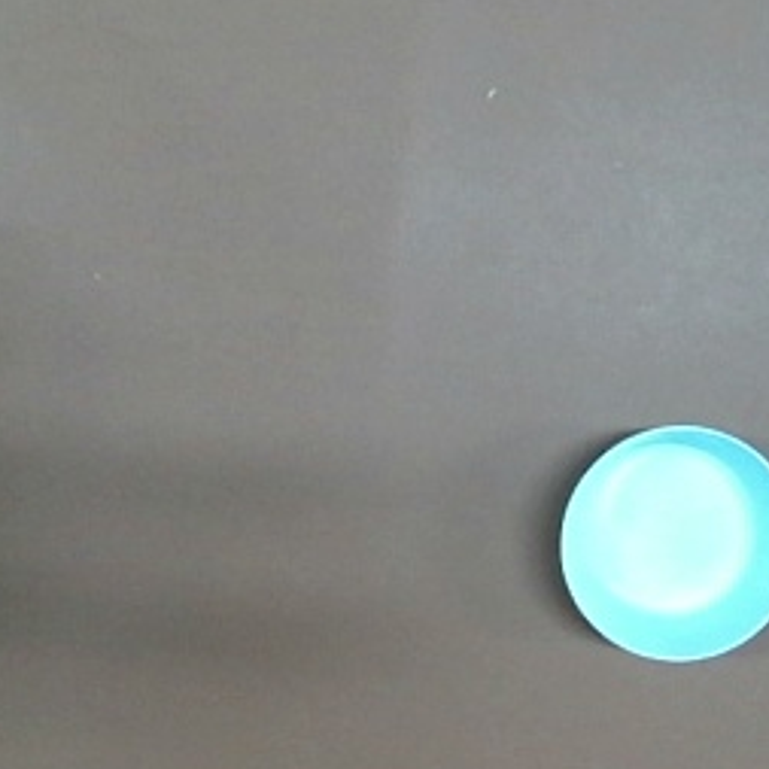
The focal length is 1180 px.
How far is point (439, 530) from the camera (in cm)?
63.3
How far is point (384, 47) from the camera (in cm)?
60.5
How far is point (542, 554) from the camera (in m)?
0.63
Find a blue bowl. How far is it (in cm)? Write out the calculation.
Position in the image: (679, 536)
Edges: (679, 427), (679, 661)
Size in the image = 661 - 427 = 234 px
Physical size ≈ 12.2 cm
Depth = focal length * physical size / size in the image = 1180 * 12.2 / 234 = 61.5 cm
